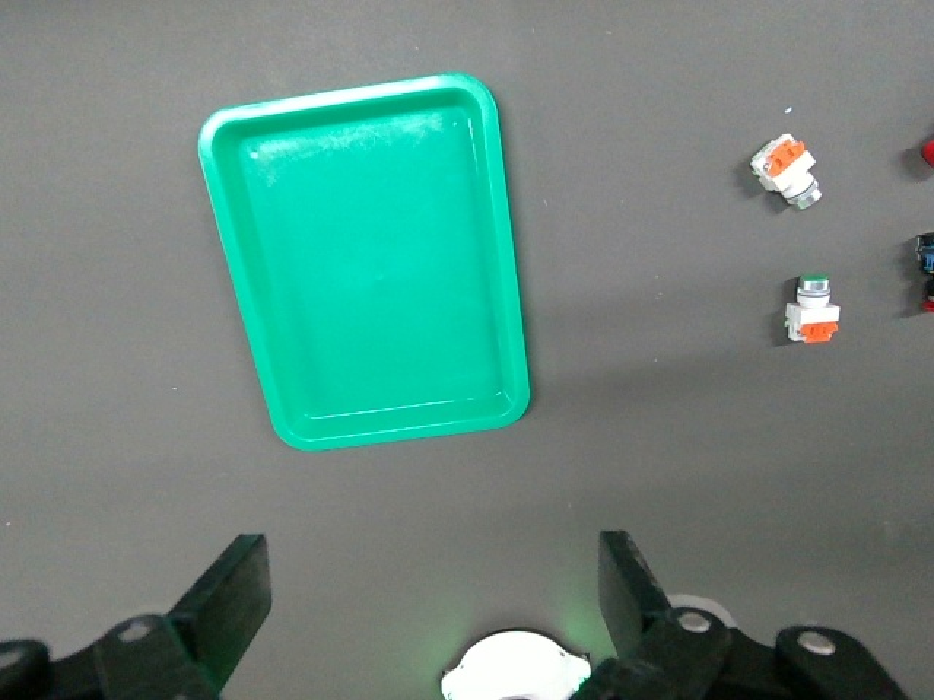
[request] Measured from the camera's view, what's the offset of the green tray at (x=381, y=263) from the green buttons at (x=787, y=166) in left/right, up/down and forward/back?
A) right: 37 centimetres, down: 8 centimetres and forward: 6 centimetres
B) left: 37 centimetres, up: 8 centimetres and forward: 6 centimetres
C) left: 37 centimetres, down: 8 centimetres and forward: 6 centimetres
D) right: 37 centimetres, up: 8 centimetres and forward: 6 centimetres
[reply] C
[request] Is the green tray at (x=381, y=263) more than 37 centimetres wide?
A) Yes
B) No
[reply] B
